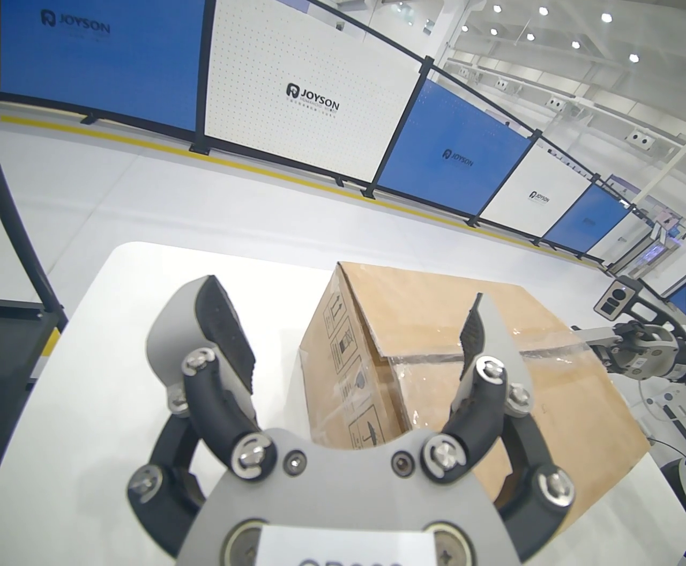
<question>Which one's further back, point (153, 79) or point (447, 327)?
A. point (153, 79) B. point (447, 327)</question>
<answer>A</answer>
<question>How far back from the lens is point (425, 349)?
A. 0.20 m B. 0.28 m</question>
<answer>A</answer>
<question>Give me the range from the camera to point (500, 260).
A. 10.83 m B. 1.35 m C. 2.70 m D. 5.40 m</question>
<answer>C</answer>
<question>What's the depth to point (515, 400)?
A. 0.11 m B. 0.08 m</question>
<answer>B</answer>
